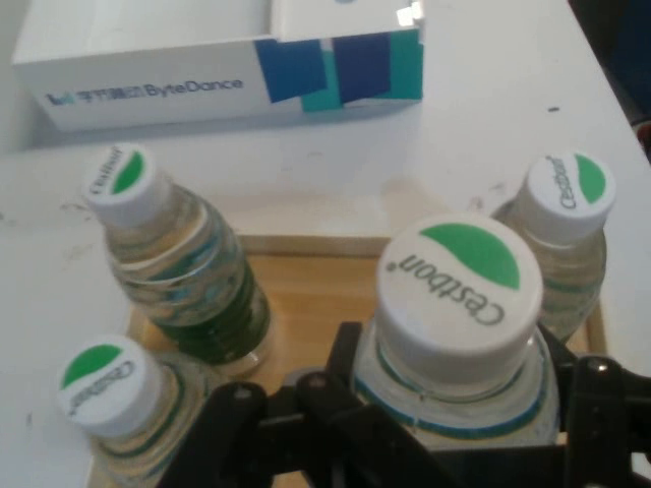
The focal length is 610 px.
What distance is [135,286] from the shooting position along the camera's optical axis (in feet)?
0.923

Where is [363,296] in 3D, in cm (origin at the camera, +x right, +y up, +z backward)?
(2.6, -3.7, -42.1)

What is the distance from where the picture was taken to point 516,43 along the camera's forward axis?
20.02 inches

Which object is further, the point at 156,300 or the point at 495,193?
the point at 495,193

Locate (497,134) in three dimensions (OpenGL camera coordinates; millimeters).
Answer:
(131, 83, -472)

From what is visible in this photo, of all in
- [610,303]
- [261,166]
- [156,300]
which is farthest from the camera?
[261,166]

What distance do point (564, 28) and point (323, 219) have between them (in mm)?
259

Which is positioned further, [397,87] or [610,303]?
[397,87]

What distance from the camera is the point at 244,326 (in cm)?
33.9

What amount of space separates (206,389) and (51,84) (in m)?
0.312

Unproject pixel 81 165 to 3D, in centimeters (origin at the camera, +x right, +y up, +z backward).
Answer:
(-19.4, 6.2, -49.2)

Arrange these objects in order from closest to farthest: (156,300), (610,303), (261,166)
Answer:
(156,300), (610,303), (261,166)

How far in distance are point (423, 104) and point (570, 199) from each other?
29.0cm

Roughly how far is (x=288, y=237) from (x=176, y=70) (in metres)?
0.154

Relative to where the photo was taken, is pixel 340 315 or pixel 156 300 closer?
pixel 156 300

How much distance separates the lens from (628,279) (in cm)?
40.6

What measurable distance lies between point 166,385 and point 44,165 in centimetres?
31.7

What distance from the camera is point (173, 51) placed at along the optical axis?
1.478 ft

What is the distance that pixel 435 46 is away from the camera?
0.518 metres

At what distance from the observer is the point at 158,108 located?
0.499 m

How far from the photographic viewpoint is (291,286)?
430mm

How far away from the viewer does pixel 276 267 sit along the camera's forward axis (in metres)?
0.438

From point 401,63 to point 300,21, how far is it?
0.082 m
